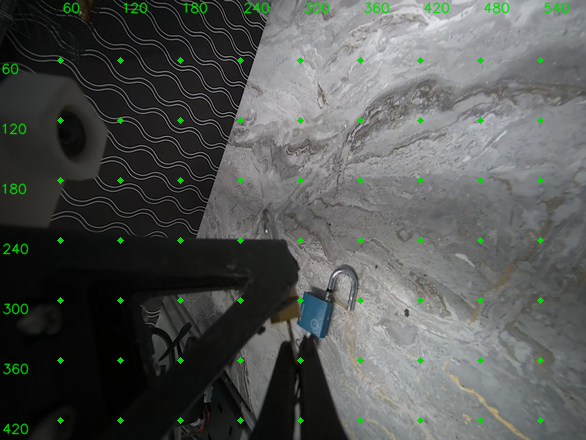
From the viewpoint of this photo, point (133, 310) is 89mm away.
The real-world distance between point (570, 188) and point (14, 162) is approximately 287mm.
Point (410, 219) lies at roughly 225mm from the camera.
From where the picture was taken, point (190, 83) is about 575mm away.
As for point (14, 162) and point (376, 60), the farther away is point (376, 60).
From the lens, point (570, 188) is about 155mm away.
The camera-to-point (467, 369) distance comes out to 171mm.
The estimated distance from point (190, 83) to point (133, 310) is 616mm.
